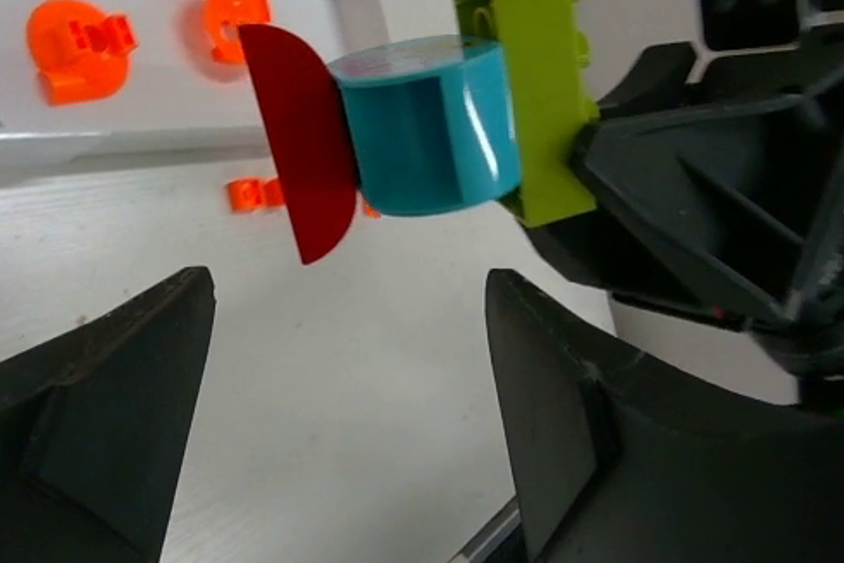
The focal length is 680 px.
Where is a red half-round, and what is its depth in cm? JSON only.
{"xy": [298, 140], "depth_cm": 16.9}
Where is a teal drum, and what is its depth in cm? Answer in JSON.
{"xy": [424, 123], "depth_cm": 14.7}
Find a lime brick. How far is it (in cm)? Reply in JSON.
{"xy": [527, 80], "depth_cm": 16.2}
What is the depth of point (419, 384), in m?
0.445
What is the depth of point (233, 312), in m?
0.342
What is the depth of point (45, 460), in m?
0.074
